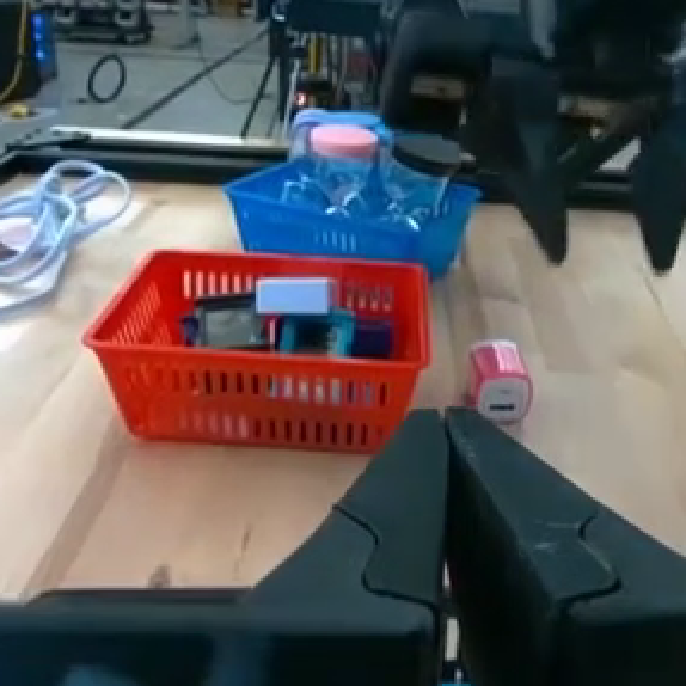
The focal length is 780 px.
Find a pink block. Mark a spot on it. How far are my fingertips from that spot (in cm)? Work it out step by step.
Where the fingertips would meet: at (444, 439), depth ≈ 11.0 cm
Pink block: at (495, 376), depth ≈ 38.6 cm
Forward = object depth - fingertip depth = 38.6 - 11.0 = 27.6 cm
Right of the fingertips ≈ 5.1 cm
Down from the fingertips ≈ 1.7 cm
Total distance = √(forward² + right² + down²) = √(27.6² + 5.1² + 1.7²) = 28.1 cm
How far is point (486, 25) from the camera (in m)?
0.336
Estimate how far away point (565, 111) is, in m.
0.339
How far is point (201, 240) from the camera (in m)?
0.597
